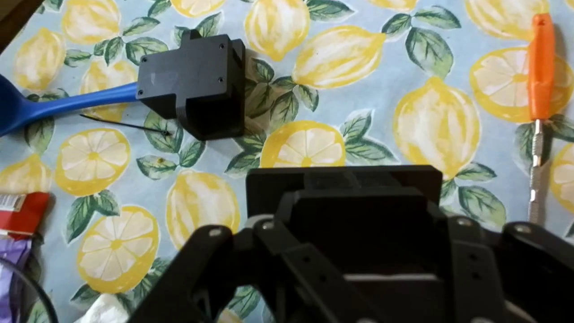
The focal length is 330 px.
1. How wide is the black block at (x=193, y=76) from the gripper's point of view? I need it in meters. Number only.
0.096
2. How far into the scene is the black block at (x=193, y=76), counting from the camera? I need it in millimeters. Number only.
287
